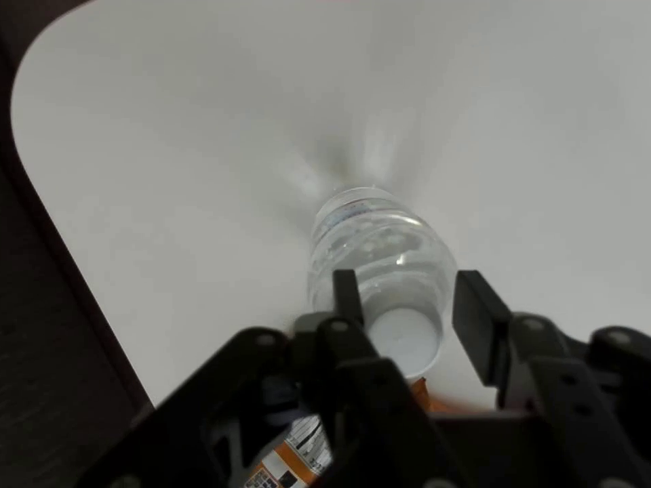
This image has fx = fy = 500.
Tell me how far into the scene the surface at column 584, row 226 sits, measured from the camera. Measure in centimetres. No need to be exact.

34 centimetres

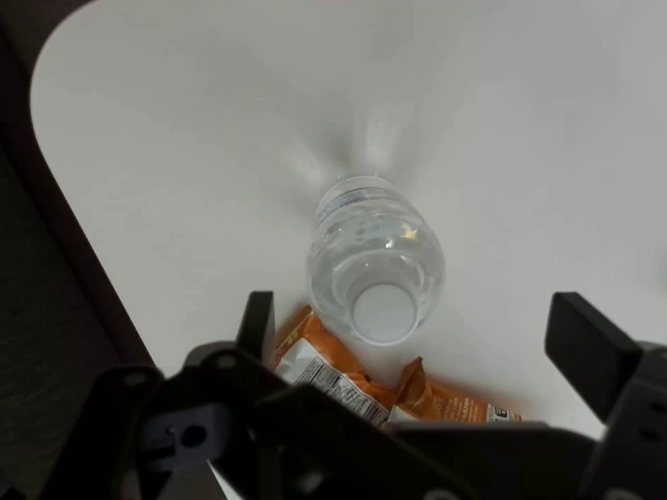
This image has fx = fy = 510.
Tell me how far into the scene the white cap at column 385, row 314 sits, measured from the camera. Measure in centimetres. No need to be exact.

18 centimetres

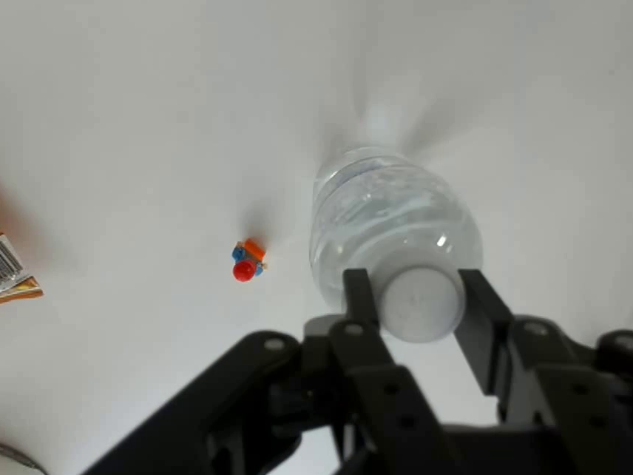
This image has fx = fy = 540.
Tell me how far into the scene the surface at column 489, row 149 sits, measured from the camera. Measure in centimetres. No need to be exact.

33 centimetres

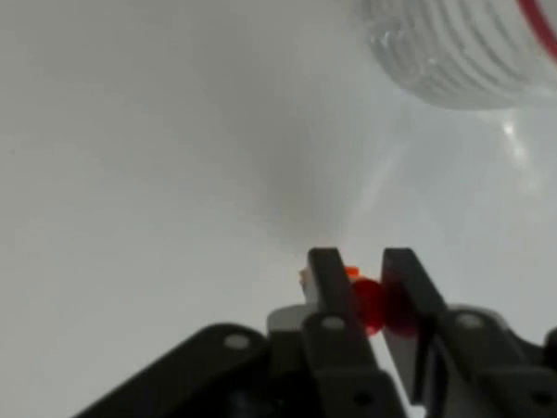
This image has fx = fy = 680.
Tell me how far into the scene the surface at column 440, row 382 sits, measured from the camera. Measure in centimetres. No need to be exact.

13 centimetres

